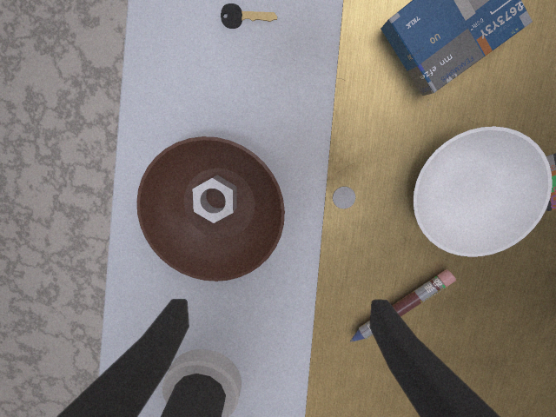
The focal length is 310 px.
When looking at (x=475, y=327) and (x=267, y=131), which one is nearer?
(x=267, y=131)

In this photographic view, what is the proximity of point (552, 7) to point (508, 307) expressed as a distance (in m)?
0.28

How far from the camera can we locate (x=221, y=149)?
286 millimetres

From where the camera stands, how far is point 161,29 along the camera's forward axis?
285 millimetres

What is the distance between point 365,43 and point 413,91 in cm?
6.2

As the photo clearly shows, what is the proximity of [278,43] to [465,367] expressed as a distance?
400 millimetres

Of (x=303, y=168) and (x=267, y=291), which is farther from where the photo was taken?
(x=267, y=291)

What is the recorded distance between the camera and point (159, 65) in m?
0.29

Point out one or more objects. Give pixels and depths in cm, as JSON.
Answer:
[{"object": "key", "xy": [241, 16], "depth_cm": 27.6}, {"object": "marker", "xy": [412, 300], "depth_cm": 32.3}, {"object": "bowl", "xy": [196, 234], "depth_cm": 32.5}, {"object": "box", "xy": [450, 36], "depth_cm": 24.9}, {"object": "coin", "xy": [344, 197], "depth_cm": 31.0}, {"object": "nut", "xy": [206, 207], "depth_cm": 30.8}]

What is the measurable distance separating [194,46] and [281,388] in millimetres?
387

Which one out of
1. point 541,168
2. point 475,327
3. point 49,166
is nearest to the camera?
point 541,168

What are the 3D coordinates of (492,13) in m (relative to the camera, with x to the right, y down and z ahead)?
(0.168, -0.153, 0.244)

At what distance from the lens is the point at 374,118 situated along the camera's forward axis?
0.29 meters

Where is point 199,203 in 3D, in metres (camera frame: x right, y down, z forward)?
(-0.075, -0.005, 0.299)

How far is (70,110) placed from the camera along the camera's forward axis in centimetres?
97.1

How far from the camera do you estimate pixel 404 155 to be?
29.9cm

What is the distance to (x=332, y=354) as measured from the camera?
0.36m

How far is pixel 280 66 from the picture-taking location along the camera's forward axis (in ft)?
0.94
